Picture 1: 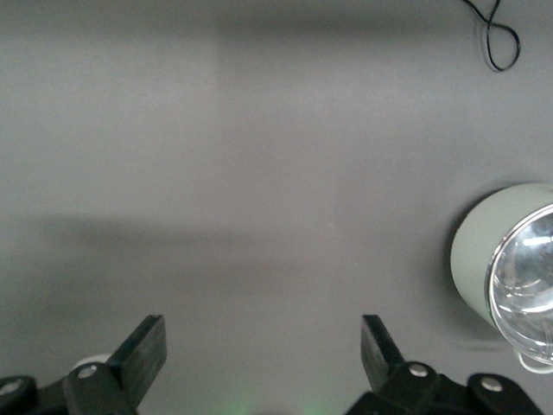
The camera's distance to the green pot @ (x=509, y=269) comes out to 56.2 centimetres.
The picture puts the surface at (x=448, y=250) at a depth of 59.5 centimetres.
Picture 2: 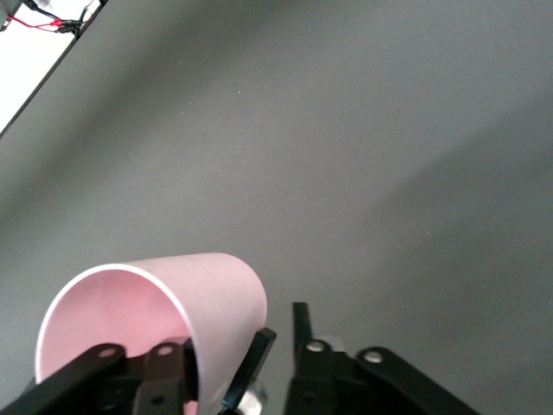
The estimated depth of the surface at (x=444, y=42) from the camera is 42.9 centimetres.
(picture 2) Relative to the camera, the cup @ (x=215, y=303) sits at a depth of 13.3 centimetres.
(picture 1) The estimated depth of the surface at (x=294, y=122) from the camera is 56.3 centimetres.
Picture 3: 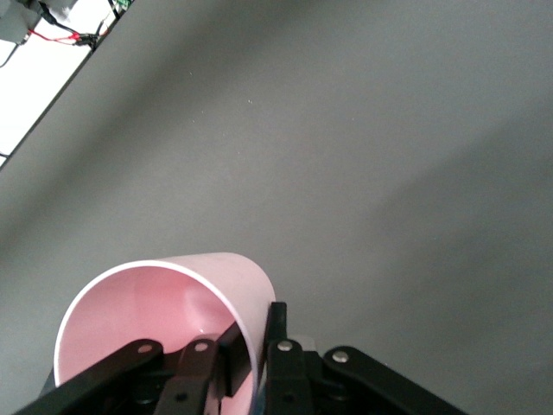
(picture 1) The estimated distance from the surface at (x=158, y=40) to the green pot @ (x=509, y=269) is 70.2 centimetres.
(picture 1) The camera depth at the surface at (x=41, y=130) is 58.7 centimetres.
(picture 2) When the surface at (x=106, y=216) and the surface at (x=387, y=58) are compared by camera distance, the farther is the surface at (x=106, y=216).
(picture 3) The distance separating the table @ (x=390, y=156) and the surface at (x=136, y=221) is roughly 45.1 centimetres.
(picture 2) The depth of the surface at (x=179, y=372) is 10.2 centimetres.
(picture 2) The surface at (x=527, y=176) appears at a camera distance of 44.3 centimetres.
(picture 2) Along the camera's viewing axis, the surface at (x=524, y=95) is 42.3 centimetres out.
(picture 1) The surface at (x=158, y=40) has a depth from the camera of 54.7 centimetres.
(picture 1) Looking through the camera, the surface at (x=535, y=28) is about 51.7 centimetres away.
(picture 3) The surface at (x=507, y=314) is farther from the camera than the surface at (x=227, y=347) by 37.7 centimetres.
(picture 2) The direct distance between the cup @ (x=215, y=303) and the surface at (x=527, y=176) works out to 48.0 centimetres.
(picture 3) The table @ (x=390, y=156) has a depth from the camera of 48.5 centimetres.
